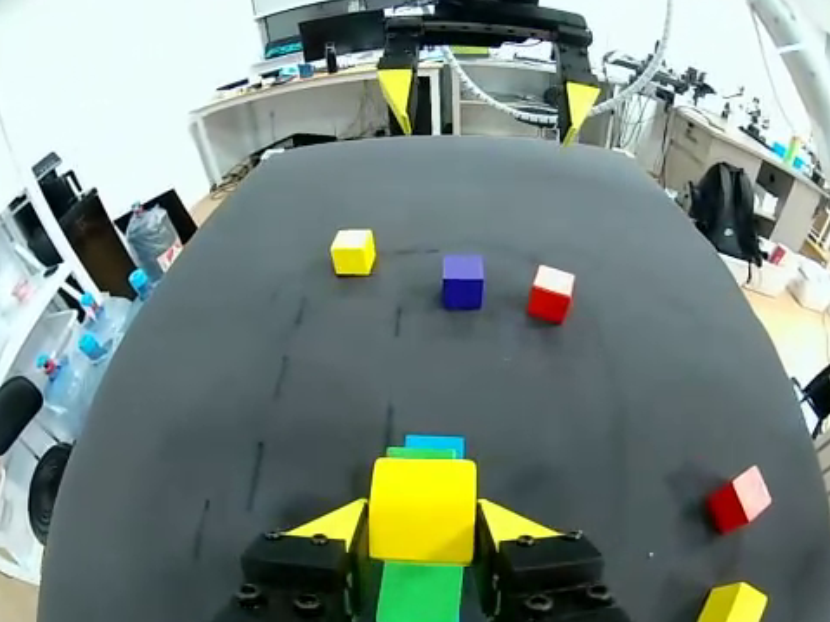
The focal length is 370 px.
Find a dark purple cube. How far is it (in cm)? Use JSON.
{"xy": [463, 271], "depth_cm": 26.5}
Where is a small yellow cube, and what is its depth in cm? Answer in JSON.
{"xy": [352, 250], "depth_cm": 29.4}
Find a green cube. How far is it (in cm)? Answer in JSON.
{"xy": [421, 593], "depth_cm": 11.6}
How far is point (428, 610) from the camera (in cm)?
11.1
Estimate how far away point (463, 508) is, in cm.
9.6
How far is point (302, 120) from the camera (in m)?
2.43
